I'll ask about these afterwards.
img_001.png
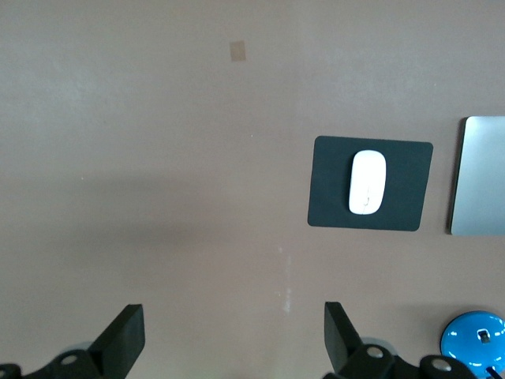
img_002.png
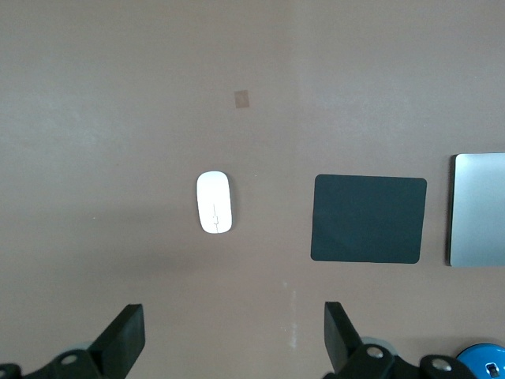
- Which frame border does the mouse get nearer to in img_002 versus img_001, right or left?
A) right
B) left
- B) left
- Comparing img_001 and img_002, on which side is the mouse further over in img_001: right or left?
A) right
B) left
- A) right
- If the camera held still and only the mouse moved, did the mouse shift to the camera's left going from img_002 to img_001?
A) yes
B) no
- B) no
